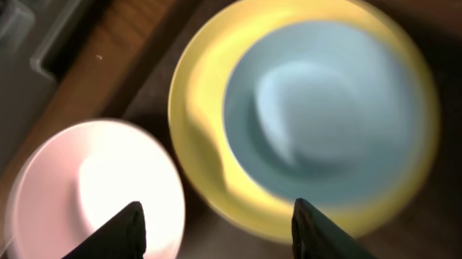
Input: Does the left side of the frame lie nearer to the brown tray near column 438, row 244 than the right side does?
[A] yes
[B] no
Output: [B]
Input: A person stands in front of the camera, facing it. Which of their hands, right or left, is farther from the blue bowl near column 326, row 114?
[A] left
[B] right
Output: [B]
Input: Which direction, right or left, would you tug the brown tray near column 438, row 244 to get it farther from the middle of the image?
[A] left
[B] right
Output: [B]
Input: Left or right: which direction should I push the blue bowl near column 326, row 114 to close its gap with the photo's centre line?
[A] left
[B] right
Output: [A]
